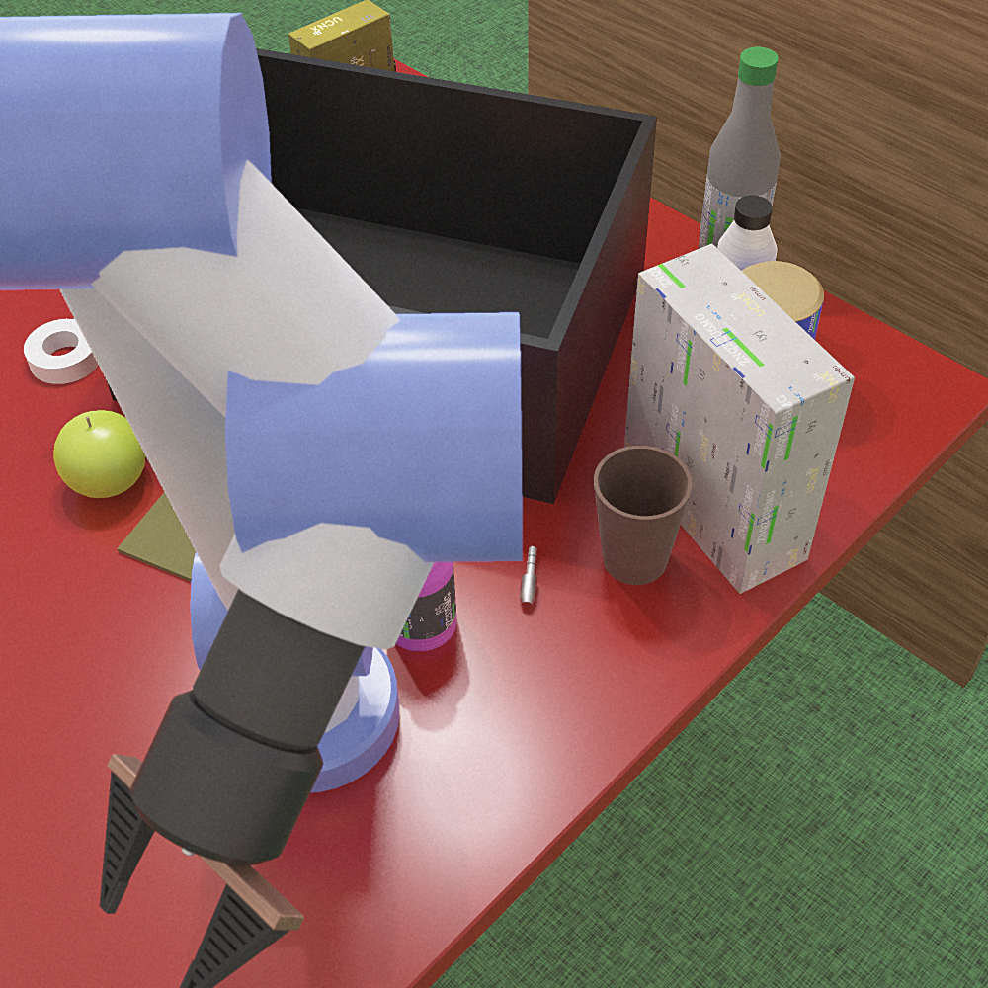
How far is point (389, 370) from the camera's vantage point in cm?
47.4

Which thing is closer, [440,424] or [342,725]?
[440,424]

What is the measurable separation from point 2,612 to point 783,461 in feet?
1.951

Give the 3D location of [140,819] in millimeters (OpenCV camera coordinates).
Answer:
(-140, 129, 538)

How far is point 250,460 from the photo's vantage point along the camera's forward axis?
0.470m

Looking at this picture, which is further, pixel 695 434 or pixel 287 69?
pixel 287 69

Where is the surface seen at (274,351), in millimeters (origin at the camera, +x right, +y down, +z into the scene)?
(-76, -49, 470)

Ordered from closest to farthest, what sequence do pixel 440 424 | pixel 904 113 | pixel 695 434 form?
pixel 440 424, pixel 695 434, pixel 904 113

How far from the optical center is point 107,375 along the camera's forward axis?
1.884 feet

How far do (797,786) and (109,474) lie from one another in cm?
109.9

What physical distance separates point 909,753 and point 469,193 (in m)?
1.033

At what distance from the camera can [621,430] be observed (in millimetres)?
1149

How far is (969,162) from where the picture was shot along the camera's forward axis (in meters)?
1.405

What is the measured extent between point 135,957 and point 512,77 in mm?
2377

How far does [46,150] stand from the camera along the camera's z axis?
0.441 metres

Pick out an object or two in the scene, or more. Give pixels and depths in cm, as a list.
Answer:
- plug [529, 581]: 103.2 cm
- cup [639, 493]: 104.1 cm

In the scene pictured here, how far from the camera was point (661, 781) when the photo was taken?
181.7 cm

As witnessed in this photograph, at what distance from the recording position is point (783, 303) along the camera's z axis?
42.71 inches
